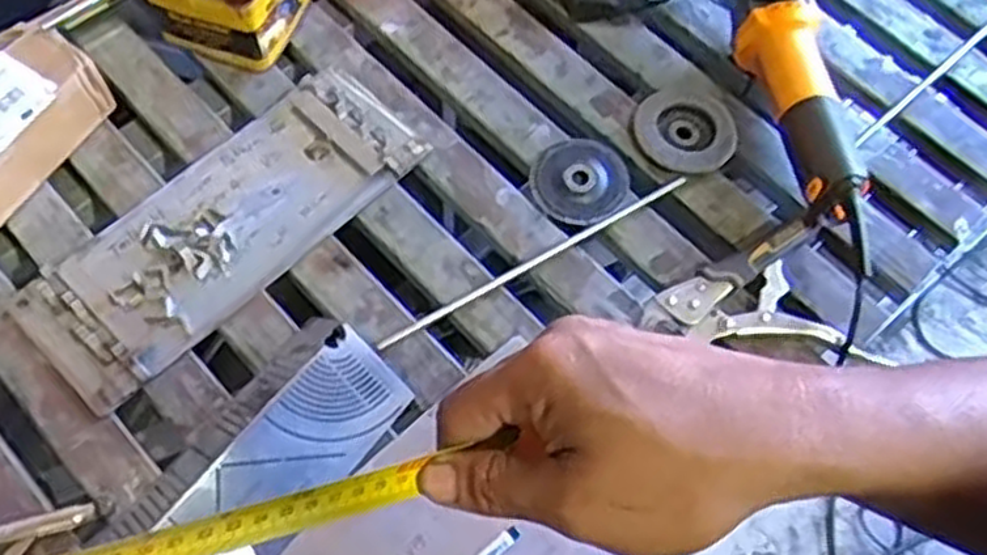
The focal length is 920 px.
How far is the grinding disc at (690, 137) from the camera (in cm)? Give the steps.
Opposite edges: (631, 132), (737, 132)
Physical size ≈ 10.0 cm
Size in pixels = 737 - 631 = 106 px
Distance = focal length × physical size / size in pixels = 920 × 10.0 / 106 = 86.8 cm
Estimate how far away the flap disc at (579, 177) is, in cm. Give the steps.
Opposite edges: (528, 182), (630, 182)
Physical size ≈ 9.3 cm
Size in pixels = 630 - 528 = 102 px
Distance = focal length × physical size / size in pixels = 920 × 9.3 / 102 = 83.9 cm
